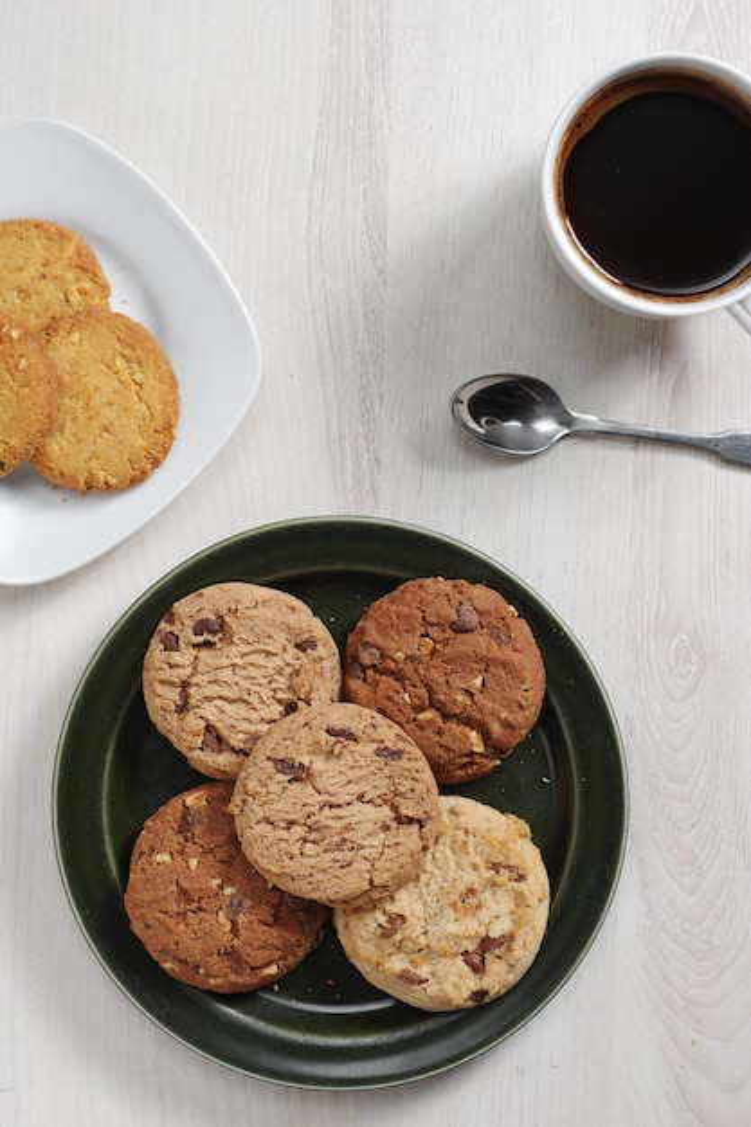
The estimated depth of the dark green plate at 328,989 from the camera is 634 mm.
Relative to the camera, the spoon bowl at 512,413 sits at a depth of 640 mm.
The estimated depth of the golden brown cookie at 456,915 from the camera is 613 mm.
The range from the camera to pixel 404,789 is 599 mm.
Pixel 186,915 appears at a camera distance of 616 mm.
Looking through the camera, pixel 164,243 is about 647 mm away.
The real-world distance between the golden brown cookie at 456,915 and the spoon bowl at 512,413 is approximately 174 mm.
